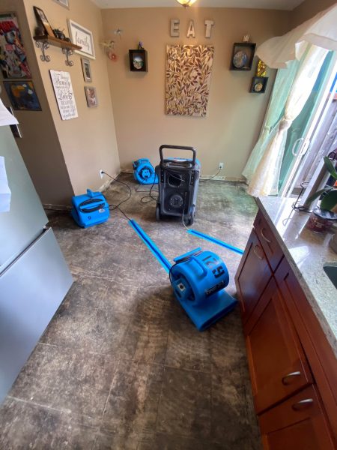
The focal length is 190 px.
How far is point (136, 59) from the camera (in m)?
2.77
